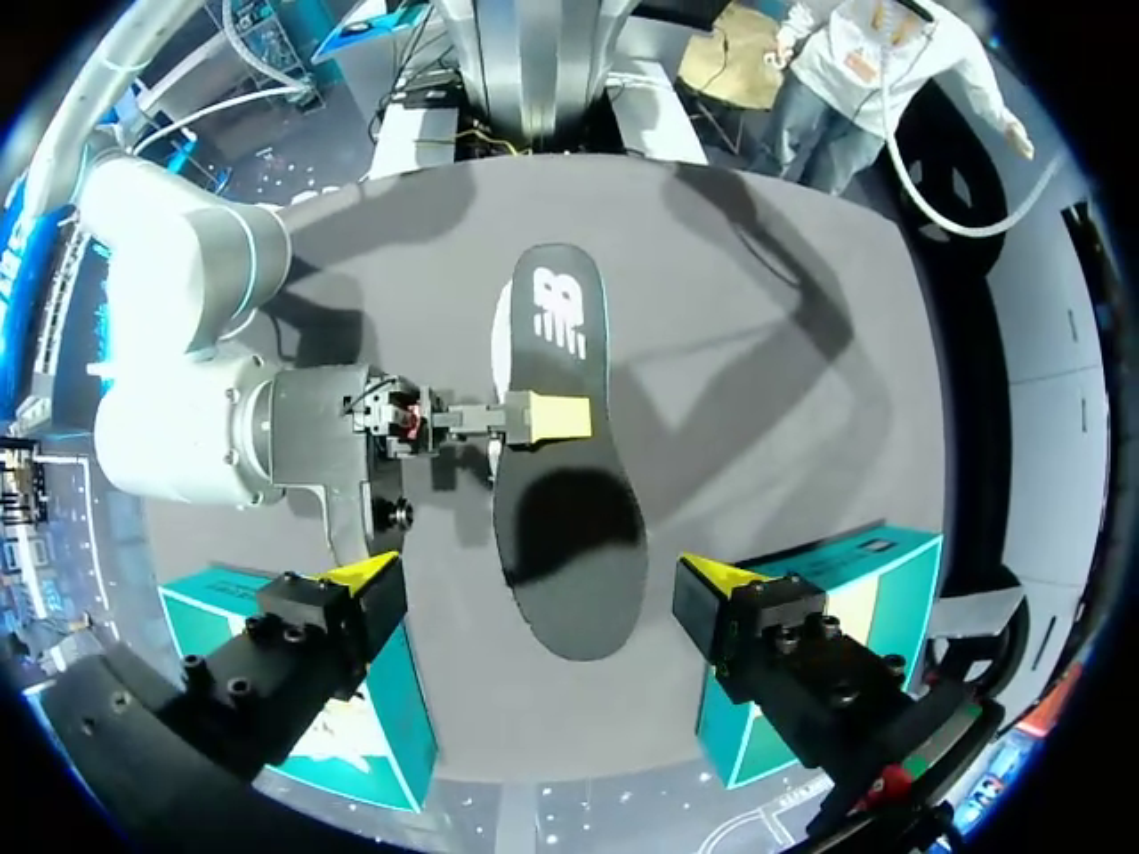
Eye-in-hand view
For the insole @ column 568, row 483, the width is sixty-eight millimetres.
